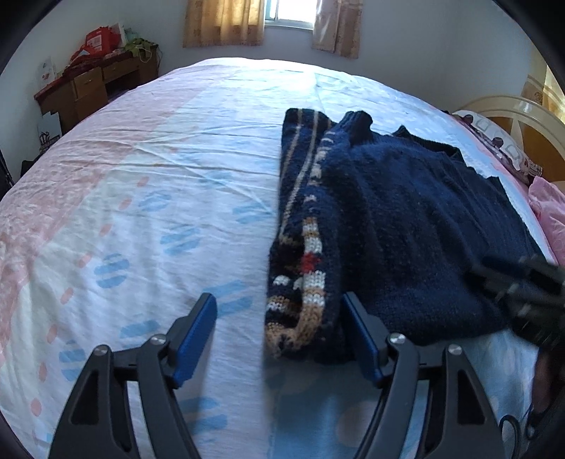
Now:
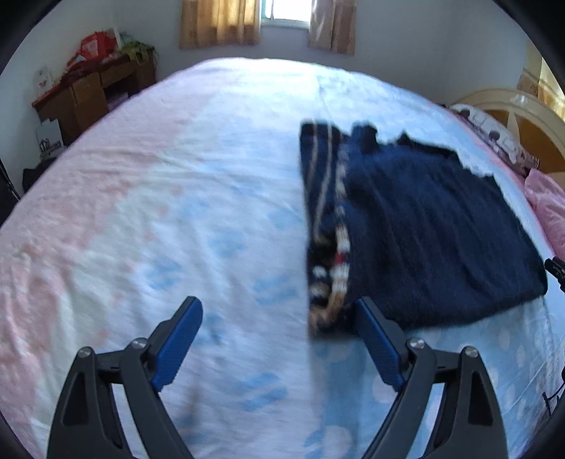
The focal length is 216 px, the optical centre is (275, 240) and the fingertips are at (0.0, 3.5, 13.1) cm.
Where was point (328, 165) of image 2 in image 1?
[309, 154]
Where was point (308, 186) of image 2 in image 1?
[282, 177]
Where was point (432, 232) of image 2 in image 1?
[430, 227]
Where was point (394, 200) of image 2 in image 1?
[382, 191]
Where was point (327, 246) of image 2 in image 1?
[293, 247]
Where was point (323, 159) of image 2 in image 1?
[305, 148]
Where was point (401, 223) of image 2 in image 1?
[389, 216]
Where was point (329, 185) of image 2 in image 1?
[306, 175]
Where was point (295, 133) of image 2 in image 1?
[280, 124]
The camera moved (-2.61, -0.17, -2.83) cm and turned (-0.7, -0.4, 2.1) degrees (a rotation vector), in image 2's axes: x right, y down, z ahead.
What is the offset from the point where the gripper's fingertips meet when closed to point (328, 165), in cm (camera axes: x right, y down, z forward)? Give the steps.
In image 1: (309, 154)
Lens distortion: too large to triangulate
Depth: about 21.5 cm
Right of the camera: about 5.6 cm
Down from the camera: about -8.0 cm
From the fingertips = (right, down, depth) - fingertips = (5.6, -8.0, 21.5) - (0.0, 3.5, 13.1) = (5.6, -11.5, 8.4) cm
If I closed now, would that point be between the fingertips? no
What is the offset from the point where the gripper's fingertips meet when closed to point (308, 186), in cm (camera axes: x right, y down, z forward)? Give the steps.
In image 1: (282, 177)
Lens distortion: small
Corrected for the turn = (282, 177) rotated by (0.7, 0.4, -2.1) degrees = (281, 174)
Parallax in x = 281 - 308 = -27 px
Pixels from centre = 281 - 275 = 6 px
Depth = (focal length * move right - pixels from centre * move ahead) / parallax = (216 * (-2.61) - 6 * (-2.83)) / (-27) = (-563.76 - (-16.98)) / (-27) = -546.78 / (-27) = 20.3 cm
Right of the camera: about 3.2 cm
Down from the camera: about -5.3 cm
From the fingertips = (right, down, depth) - fingertips = (3.2, -5.3, 20.3) - (0.0, 3.5, 13.1) = (3.2, -8.8, 7.2) cm
If I closed now, would that point be between the fingertips? no
